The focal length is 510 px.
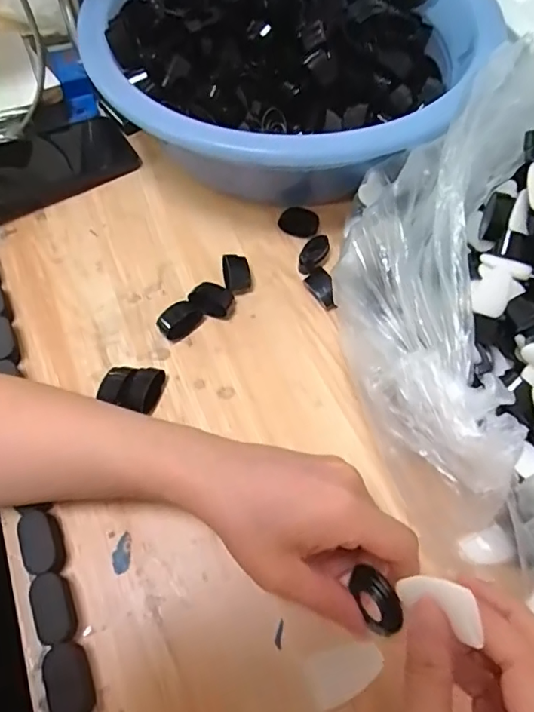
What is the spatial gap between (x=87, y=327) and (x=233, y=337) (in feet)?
0.38

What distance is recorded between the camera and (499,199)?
36.3cm

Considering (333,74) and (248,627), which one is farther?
(333,74)

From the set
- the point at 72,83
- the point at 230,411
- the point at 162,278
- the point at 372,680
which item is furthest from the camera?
the point at 72,83

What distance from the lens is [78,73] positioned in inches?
19.82

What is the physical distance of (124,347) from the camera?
0.39 metres

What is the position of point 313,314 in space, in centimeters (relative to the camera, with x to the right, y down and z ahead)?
(3.7, -3.3, 40.5)

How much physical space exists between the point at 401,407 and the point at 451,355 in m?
0.04

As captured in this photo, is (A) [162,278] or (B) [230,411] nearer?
(B) [230,411]

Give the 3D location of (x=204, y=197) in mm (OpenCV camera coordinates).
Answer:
(-60, -152, 475)

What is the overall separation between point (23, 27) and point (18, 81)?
0.566 ft

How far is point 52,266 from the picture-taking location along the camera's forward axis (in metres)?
0.43

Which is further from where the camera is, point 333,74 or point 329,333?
point 333,74

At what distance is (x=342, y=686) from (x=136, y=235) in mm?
365

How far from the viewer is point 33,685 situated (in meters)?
0.29

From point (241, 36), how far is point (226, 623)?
496mm

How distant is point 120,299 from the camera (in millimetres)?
409

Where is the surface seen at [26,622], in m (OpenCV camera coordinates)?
(-0.138, 0.152, 0.297)

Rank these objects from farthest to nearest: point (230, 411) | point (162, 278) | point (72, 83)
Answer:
point (72, 83), point (162, 278), point (230, 411)

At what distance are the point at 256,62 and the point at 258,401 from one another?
0.32 m

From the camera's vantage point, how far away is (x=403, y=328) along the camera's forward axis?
286mm

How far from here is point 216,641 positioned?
11.88 inches

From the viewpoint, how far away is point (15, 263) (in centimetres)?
42.6
